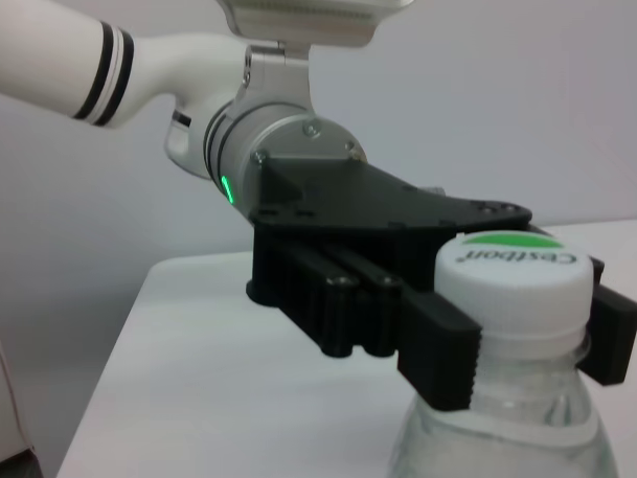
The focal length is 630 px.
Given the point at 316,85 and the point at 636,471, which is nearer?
the point at 636,471

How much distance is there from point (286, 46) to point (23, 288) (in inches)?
23.06

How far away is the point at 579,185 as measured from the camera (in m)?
0.751

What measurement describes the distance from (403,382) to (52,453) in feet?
1.921

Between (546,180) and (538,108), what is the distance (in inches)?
3.46

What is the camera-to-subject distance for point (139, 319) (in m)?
0.614

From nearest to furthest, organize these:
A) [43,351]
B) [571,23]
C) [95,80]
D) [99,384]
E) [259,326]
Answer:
[95,80] < [99,384] < [259,326] < [571,23] < [43,351]

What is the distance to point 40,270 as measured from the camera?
74.7 centimetres

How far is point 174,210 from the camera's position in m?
0.733

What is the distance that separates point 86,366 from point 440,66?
56.2 cm

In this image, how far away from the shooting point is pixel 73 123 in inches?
26.81

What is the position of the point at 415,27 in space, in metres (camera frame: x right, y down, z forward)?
(0.102, -0.222, 0.670)

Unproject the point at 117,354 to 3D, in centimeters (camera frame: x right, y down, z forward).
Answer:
(-17.6, 10.1, 56.0)

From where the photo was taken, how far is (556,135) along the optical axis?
2.379 ft

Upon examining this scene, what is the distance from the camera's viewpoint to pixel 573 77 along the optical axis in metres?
0.700

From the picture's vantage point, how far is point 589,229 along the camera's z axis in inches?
29.66

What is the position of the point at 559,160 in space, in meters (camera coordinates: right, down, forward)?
(0.279, -0.091, 0.738)

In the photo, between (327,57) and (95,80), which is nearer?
(95,80)

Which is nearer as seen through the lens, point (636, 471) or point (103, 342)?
point (636, 471)

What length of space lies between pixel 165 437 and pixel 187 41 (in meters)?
0.270

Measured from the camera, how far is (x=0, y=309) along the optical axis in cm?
76.6

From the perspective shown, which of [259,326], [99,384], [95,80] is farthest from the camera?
[259,326]

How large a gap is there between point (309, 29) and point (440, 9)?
17.20 inches
